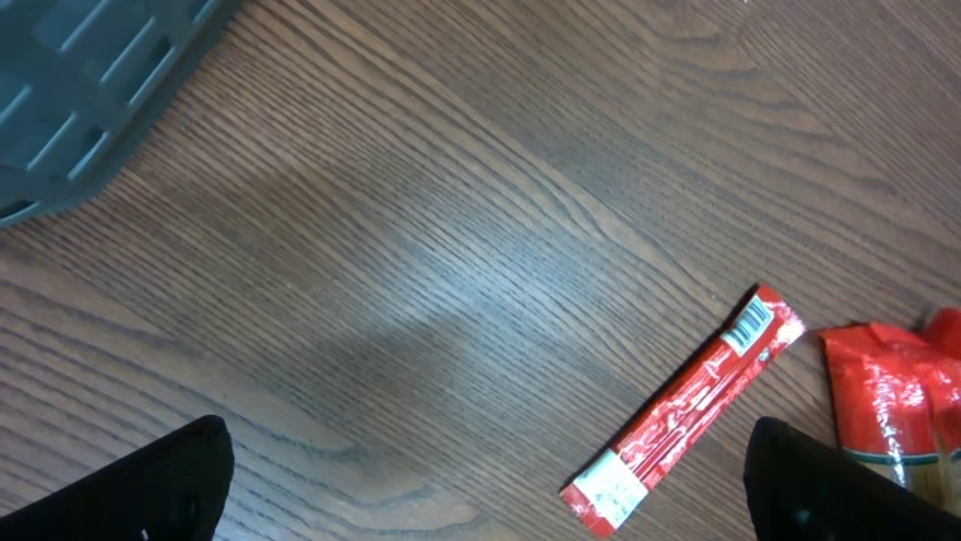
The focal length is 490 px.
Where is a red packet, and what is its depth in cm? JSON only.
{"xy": [608, 489], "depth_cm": 23.7}
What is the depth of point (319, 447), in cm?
21.5
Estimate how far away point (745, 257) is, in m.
0.266
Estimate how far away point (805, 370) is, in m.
0.272
